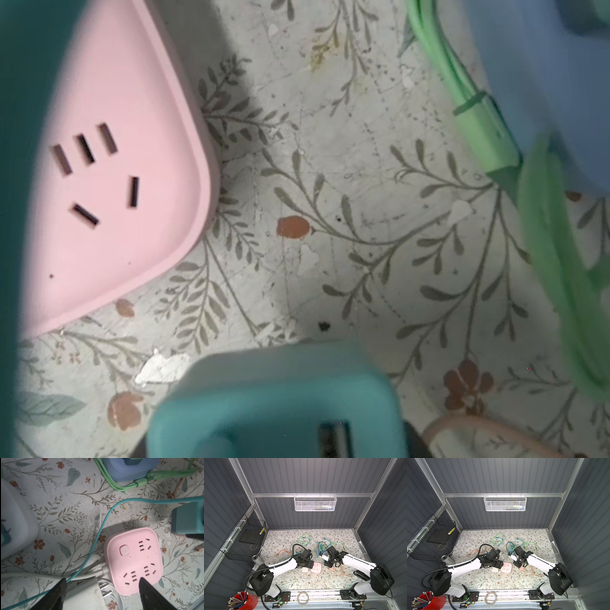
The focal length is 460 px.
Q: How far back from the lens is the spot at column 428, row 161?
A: About 15.1 cm.
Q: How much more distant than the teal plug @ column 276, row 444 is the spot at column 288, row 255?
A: About 8.0 cm.
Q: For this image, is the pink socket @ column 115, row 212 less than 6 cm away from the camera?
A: No.
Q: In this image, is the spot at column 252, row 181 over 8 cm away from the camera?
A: Yes.
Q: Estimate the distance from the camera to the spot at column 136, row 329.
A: About 15.2 cm.
